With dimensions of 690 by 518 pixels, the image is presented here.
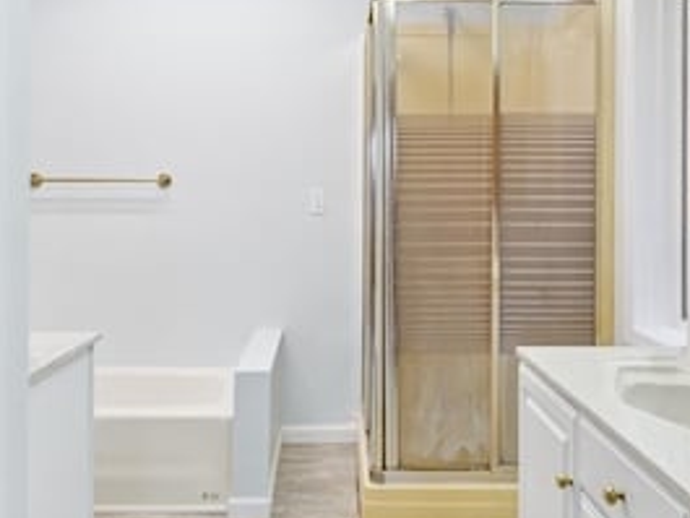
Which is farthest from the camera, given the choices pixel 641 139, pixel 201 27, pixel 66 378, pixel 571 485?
pixel 201 27

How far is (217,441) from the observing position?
3.46 meters

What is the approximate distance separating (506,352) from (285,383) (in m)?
1.41

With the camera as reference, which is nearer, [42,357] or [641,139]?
[42,357]

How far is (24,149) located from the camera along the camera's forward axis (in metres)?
1.77

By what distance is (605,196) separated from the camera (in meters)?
3.27

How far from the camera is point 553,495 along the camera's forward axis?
1.88 meters

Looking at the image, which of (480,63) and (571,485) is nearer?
(571,485)

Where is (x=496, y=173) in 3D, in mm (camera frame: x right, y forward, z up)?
(590, 3306, 338)

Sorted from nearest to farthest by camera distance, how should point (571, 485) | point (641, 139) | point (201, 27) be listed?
point (571, 485) → point (641, 139) → point (201, 27)

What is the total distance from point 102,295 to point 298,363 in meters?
1.04

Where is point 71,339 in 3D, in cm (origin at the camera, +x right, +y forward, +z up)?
(-73, 234, -21)

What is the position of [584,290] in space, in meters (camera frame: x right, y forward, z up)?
(0.93, 3.32, -0.12)

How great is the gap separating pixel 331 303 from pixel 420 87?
1.46m

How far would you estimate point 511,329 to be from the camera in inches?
132

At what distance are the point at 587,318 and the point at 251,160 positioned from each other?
1891mm

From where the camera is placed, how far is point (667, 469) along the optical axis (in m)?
1.23

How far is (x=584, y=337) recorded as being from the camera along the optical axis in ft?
10.9

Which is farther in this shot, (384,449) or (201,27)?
(201,27)

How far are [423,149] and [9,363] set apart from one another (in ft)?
6.50

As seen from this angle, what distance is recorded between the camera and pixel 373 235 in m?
3.40

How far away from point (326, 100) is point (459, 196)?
128 cm

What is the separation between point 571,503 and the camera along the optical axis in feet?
5.74
